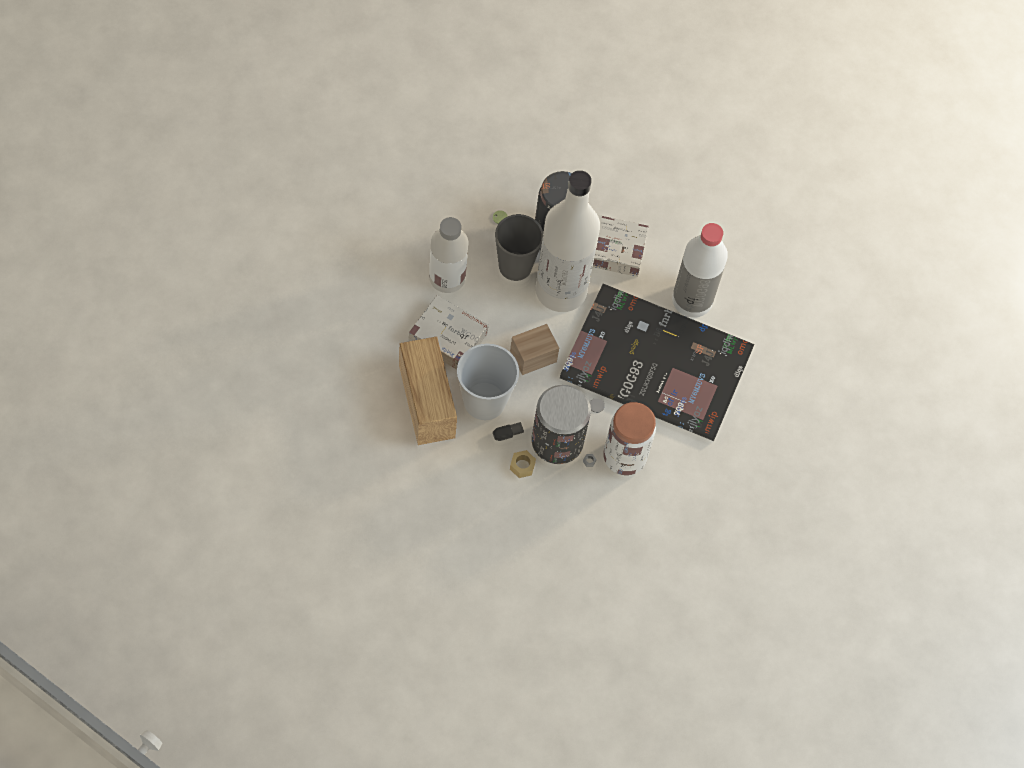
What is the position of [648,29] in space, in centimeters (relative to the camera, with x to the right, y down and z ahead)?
(21.4, -55.5, 311.3)

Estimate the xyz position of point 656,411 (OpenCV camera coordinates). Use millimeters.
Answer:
(204, 39, 2807)

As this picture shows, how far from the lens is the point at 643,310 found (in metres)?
2.876

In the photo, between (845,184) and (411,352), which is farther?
(845,184)

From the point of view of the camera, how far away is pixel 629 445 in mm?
2685

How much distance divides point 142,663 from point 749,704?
80.4 centimetres

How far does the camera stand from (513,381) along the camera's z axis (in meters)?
2.748

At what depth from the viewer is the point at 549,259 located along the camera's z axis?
276.9 cm

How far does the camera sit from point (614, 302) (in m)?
2.879

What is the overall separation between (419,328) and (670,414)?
0.376m

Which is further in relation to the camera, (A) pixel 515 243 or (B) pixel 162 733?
(A) pixel 515 243

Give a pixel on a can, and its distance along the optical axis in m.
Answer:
(560, 424), 2.683 m

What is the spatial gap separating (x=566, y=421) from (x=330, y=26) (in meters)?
0.803

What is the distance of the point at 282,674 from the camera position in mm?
2621

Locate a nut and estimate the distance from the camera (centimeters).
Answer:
(525, 457), 276.8 centimeters

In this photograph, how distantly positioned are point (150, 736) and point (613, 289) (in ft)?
3.279

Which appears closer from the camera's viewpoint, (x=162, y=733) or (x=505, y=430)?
(x=162, y=733)

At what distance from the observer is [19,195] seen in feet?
9.558

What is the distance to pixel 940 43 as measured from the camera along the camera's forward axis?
10.286ft
